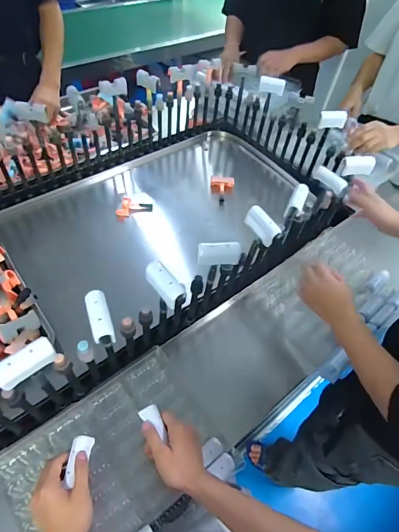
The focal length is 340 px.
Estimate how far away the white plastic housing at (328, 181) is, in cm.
76.1
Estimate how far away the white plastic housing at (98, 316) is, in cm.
49.2
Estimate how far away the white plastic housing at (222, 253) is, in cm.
58.9
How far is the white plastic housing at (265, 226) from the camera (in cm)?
65.4
